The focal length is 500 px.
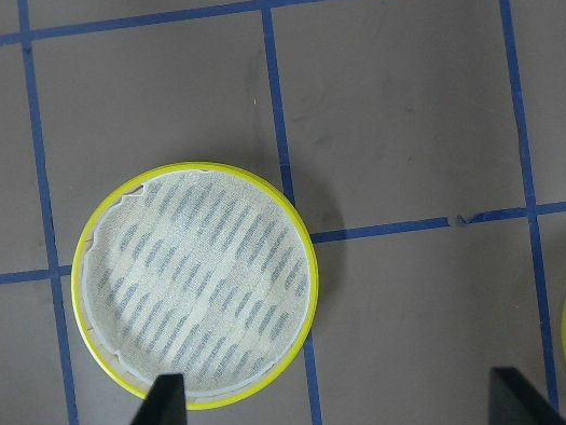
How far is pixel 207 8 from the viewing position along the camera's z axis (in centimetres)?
49.4

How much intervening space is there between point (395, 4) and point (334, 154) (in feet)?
0.528

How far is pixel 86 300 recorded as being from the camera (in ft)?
1.536

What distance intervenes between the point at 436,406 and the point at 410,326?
0.085 meters

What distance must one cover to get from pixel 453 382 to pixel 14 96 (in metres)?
0.528

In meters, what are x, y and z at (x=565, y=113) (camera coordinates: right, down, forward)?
(0.282, -0.098, 0.483)

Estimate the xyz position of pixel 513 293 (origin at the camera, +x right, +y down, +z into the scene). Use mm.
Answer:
(231, 82, 494)

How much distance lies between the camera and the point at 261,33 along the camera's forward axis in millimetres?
493

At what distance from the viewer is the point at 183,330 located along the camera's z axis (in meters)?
0.487

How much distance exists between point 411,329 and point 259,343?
0.152 meters

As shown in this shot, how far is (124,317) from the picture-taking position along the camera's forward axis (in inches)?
19.14

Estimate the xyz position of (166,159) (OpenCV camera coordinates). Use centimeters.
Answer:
(-11.7, -5.4, 50.3)

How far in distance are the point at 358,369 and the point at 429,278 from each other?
0.380ft

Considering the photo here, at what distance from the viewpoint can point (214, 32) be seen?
49.5 cm

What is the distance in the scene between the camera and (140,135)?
19.80 inches

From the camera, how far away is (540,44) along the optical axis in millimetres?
481

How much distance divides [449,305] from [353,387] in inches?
4.99

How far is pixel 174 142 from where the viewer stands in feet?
1.645
